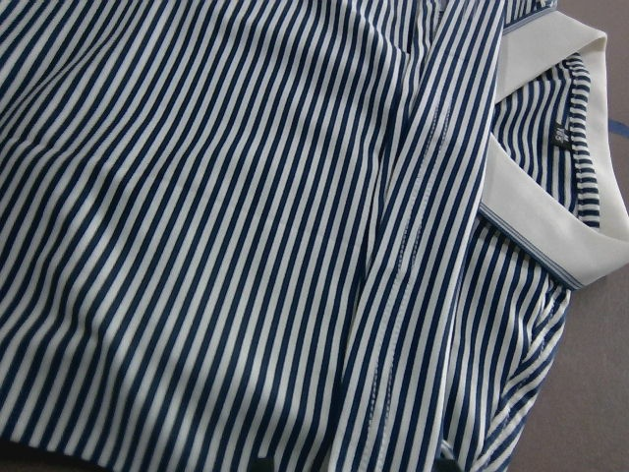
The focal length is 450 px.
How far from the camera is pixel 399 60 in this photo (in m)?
0.259

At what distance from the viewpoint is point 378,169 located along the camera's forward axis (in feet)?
0.773

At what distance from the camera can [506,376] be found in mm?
212

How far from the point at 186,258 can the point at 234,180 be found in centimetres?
4.4

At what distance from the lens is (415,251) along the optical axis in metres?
0.216

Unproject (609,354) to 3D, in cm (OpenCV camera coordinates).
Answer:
(15.3, 6.2, 23.6)

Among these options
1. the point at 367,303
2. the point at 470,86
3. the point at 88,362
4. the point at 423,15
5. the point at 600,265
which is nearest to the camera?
the point at 88,362

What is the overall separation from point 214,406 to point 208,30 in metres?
0.190

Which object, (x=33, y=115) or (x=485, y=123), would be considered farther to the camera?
(x=485, y=123)

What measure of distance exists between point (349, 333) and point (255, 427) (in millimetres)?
55

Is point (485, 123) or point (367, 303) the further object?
point (485, 123)

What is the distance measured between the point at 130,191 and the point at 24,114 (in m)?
0.063

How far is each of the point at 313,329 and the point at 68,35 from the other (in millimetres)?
190

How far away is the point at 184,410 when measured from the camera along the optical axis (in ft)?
0.580

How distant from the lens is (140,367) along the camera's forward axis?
17.7cm

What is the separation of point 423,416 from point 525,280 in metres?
0.087

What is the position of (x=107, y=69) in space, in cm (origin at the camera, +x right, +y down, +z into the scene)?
(-10.3, -8.2, 22.4)

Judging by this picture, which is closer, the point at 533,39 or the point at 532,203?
the point at 532,203

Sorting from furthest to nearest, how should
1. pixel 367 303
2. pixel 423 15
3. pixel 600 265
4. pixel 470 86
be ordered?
1. pixel 423 15
2. pixel 470 86
3. pixel 600 265
4. pixel 367 303

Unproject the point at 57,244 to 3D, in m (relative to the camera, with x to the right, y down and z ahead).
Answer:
(-0.106, 0.004, 0.186)

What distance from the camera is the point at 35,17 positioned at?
0.742 ft

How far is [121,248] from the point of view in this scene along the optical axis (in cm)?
19.4

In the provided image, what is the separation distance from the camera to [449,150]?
0.774 ft
